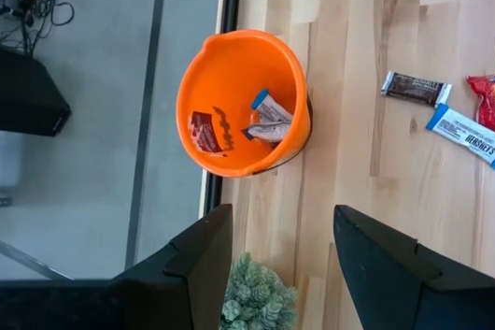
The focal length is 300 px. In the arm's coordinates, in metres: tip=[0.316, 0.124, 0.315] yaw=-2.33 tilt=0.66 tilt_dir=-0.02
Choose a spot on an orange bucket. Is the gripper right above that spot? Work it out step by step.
Orange bucket: pixel (236, 97)
Where the gripper would land: (381, 205)
Gap right in the picture ≈ -0.182 m
Gap up in the picture ≈ 0.155 m
Picture right, in the arm's axes = (cos(yaw), sin(yaw)) = (cos(-2.33), sin(-2.33)) = (-0.688, -0.725)
Picture up, in the arm's axes = (-sin(yaw), cos(yaw)) = (0.725, -0.688)
Move = gap right × picture right + gap up × picture up = -0.182 × (-0.688, -0.725) + 0.155 × (0.725, -0.688) = (0.238, 0.025) m
New position = tip + move = (0.316, 0.124) + (0.238, 0.025) = (0.554, 0.149) m
Distance to move = √(0.238² + 0.025²) = 0.239 m
Lined up (within 0.02 m)? 0.239 ≥ 0.02, so no
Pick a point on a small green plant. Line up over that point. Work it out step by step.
Small green plant: pixel (254, 300)
Where the gripper would land: (381, 205)
Gap right in the picture ≈ -0.134 m
Gap up in the picture ≈ -0.110 m
Picture right, in the arm's axes = (cos(yaw), sin(yaw)) = (cos(-2.33), sin(-2.33)) = (-0.688, -0.725)
Picture up, in the arm's axes = (-sin(yaw), cos(yaw)) = (0.725, -0.688)
Move = gap right × picture right + gap up × picture up = -0.134 × (-0.688, -0.725) + (-0.110) × (0.725, -0.688) = (0.012, 0.173) m
New position = tip + move = (0.316, 0.124) + (0.012, 0.173) = (0.328, 0.297) m
Distance to move = √(0.012² + 0.173²) = 0.173 m
Lined up to begin with (within 0.02 m)? 0.173 ≥ 0.02, so no
